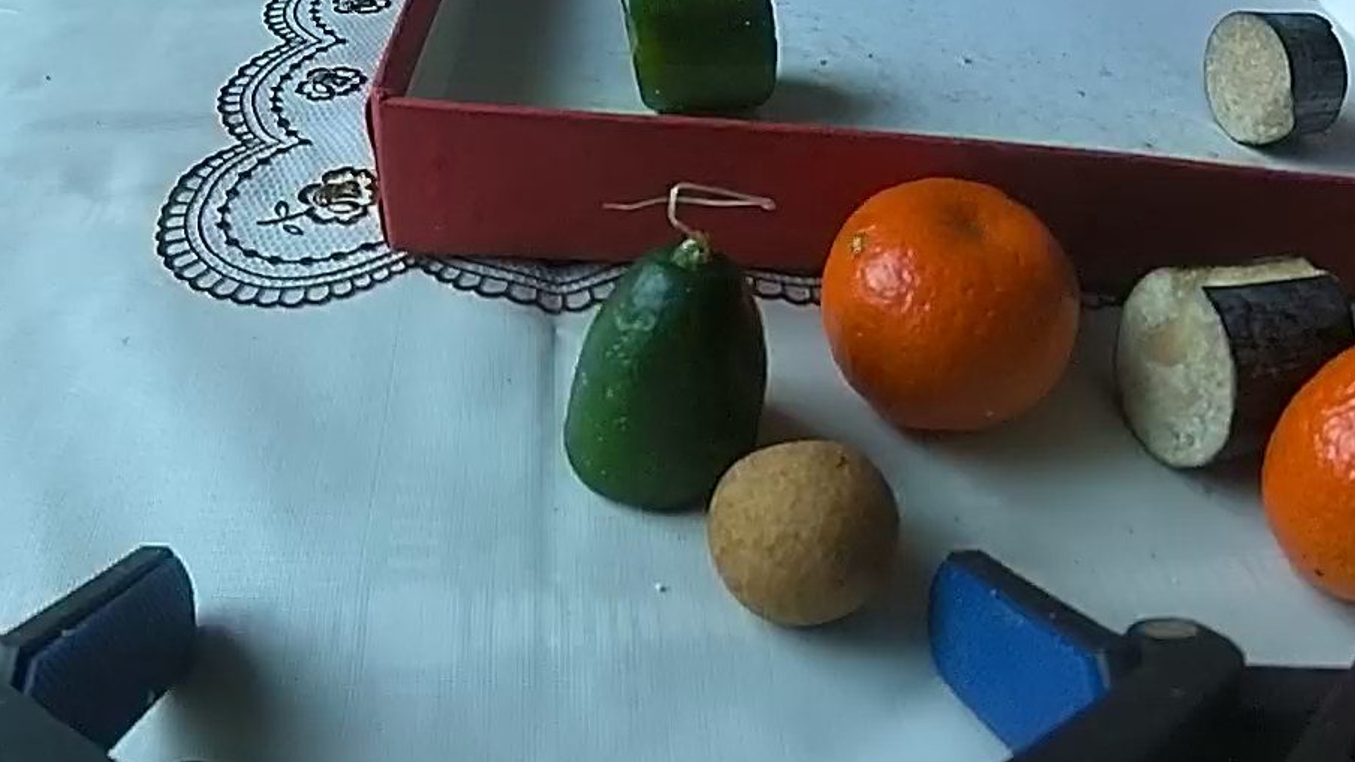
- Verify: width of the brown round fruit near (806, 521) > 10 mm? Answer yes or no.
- Yes
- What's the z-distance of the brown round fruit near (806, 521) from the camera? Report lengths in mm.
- 143 mm
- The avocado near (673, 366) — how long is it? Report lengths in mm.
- 42 mm
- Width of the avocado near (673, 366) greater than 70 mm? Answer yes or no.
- No
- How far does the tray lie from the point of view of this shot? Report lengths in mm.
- 309 mm
